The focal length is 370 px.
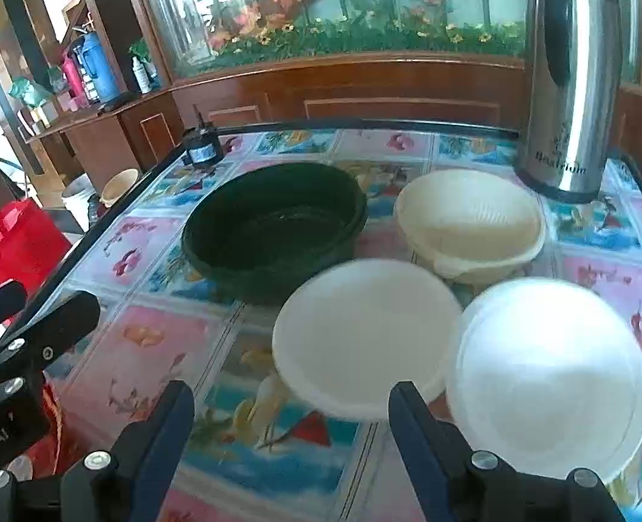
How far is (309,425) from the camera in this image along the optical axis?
0.24 metres

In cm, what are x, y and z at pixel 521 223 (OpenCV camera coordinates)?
(19.3, -3.9, 32.2)

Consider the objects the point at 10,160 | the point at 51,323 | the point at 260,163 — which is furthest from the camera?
the point at 10,160

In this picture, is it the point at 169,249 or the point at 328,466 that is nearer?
the point at 328,466

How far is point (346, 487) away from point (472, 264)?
18.7 cm

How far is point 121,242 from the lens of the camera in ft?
1.50

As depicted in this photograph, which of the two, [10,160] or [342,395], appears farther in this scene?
[10,160]

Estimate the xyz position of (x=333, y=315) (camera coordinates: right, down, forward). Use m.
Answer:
(0.010, 0.042, 0.281)

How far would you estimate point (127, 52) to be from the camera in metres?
1.25

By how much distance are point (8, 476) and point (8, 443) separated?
1.06 inches

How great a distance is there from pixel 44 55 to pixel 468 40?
211.5cm

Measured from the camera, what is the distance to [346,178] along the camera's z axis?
0.35 meters

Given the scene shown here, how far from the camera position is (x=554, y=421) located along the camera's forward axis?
210 mm

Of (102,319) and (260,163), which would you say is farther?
(260,163)

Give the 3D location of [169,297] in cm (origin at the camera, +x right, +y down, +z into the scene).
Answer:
(-15.6, 3.6, 36.1)

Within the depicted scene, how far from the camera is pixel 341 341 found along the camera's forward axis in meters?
0.28

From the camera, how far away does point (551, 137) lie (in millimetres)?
352

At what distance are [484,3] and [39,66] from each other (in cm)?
216.3

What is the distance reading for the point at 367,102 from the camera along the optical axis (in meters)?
1.17

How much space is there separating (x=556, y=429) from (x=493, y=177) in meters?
0.25

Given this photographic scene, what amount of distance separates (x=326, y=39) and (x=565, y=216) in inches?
41.27

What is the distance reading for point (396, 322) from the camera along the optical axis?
0.928ft

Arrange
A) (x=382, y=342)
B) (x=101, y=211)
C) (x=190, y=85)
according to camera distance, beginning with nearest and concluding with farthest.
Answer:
(x=382, y=342) → (x=101, y=211) → (x=190, y=85)
